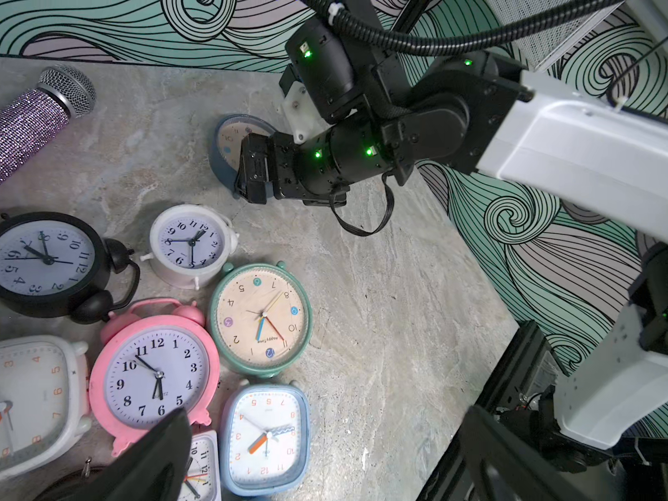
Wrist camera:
(1) Tallying items from right to left across the image, does the pink clock at (x=158, y=366) get tallied before the mint-green round clock at (x=261, y=312)?
Solution: no
(2) In the camera's view, which way, right or left, should the mint-green round clock at (x=261, y=312) be pushed to move it away from the gripper?
Solution: left
(3) If a zoomed-in crop is centered on the glitter microphone and I want it on the pink clock at (x=158, y=366) instead, which way do I slide the crop, left or right?
Solution: right
(4) If a spotlight crossed the photo starting at the right edge, would it light the glitter microphone before or after lighting the centre?
Solution: after
